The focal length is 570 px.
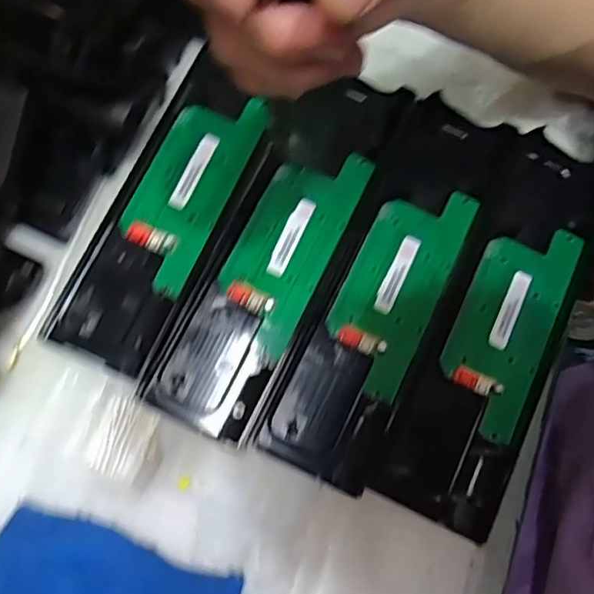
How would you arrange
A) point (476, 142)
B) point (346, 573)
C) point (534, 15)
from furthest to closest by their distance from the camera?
point (476, 142), point (346, 573), point (534, 15)

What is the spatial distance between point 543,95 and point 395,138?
104mm

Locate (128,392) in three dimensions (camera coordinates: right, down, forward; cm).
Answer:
(-9.6, 5.4, 32.4)

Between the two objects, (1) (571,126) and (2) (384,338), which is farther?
(1) (571,126)

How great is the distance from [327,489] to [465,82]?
0.911 feet

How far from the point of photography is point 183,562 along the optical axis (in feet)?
1.00

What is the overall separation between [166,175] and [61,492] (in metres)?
0.19

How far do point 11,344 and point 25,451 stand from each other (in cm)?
6.2

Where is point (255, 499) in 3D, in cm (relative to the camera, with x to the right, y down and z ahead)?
(-2.3, 11.2, 31.3)

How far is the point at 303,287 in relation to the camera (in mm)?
338

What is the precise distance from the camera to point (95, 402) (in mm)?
324

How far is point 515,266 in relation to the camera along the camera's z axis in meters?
0.34

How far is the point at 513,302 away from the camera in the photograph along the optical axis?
34.2 centimetres

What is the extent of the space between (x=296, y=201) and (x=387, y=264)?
68 mm

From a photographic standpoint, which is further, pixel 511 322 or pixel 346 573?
pixel 511 322

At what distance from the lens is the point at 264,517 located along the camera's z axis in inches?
12.26

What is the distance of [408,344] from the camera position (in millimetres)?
333

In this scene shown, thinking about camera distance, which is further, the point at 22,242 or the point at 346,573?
the point at 22,242

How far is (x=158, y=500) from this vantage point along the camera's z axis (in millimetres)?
313

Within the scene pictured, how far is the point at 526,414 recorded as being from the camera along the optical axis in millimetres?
323

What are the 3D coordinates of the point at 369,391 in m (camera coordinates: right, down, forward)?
(0.042, 0.054, 0.325)

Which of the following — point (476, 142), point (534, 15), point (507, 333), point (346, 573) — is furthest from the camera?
point (476, 142)

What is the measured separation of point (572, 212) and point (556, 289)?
0.06 metres
